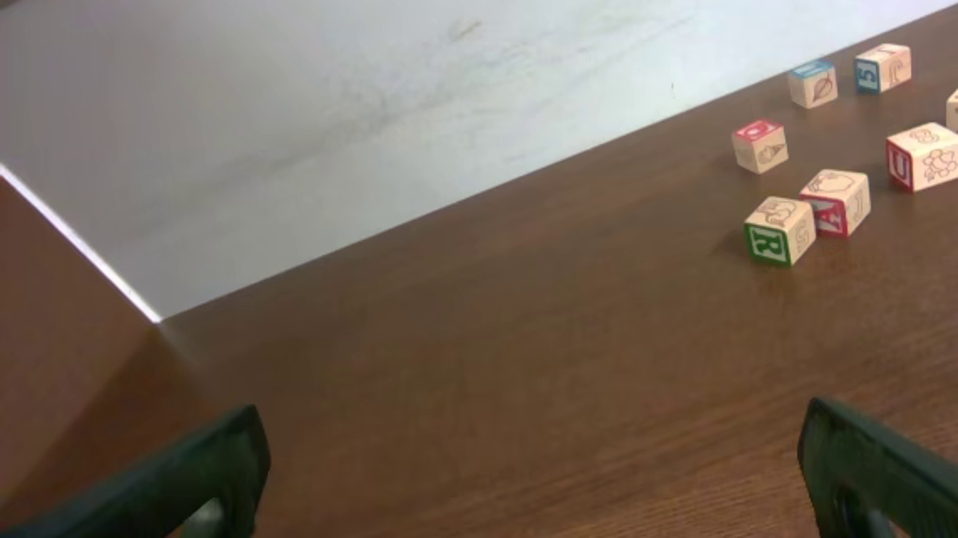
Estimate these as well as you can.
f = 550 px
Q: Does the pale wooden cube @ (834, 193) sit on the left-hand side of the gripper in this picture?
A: no
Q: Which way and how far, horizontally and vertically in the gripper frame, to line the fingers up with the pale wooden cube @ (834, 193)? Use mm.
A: right by 187 mm / down by 53 mm
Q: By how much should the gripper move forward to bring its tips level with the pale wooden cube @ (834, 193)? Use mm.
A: 247 mm
